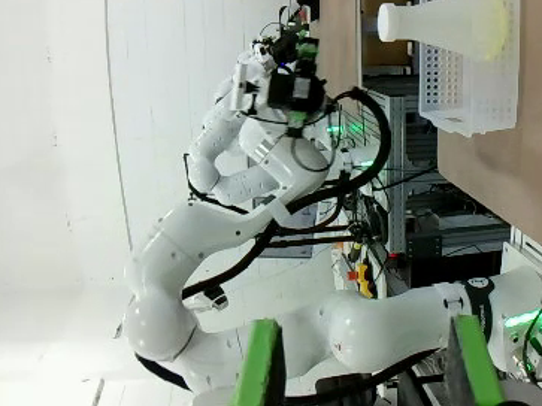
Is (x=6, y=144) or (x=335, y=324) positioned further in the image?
(x=6, y=144)

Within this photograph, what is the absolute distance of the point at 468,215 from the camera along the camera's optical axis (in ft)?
7.378

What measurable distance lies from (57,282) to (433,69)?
4597mm

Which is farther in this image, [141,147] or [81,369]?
[141,147]

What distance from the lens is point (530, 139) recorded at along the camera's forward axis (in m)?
0.645

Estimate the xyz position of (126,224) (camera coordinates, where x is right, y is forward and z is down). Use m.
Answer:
(-1.298, 4.714, 0.191)

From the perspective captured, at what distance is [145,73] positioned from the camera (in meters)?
4.407

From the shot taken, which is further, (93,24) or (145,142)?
(145,142)

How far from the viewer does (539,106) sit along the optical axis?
614 millimetres

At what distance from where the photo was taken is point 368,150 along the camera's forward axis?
1.946 meters

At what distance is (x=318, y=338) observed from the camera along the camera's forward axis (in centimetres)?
86.6

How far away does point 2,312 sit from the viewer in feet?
13.737

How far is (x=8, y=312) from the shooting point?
4215 mm

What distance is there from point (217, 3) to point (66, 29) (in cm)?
130.0

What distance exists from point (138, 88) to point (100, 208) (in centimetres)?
108.9

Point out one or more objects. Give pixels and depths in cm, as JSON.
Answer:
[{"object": "flask", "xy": [456, 20], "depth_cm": 64.7}]

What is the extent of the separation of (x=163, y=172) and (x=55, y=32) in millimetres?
1541

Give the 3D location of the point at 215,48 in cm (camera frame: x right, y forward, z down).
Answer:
(-48.9, 445.4, -130.3)
